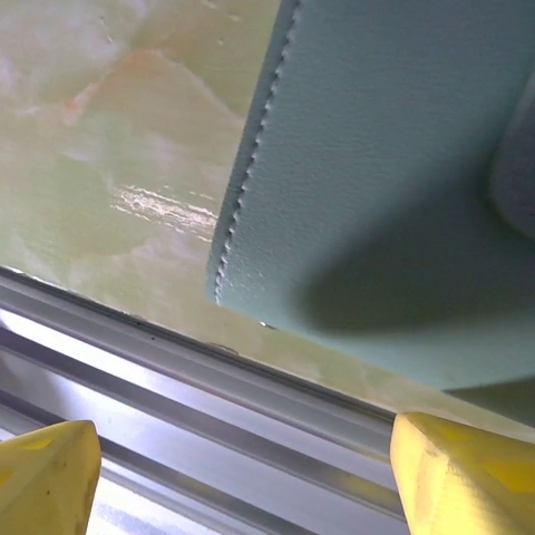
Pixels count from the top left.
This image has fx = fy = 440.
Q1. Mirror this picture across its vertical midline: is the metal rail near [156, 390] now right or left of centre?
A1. right

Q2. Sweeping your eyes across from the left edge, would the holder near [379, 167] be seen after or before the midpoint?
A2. after

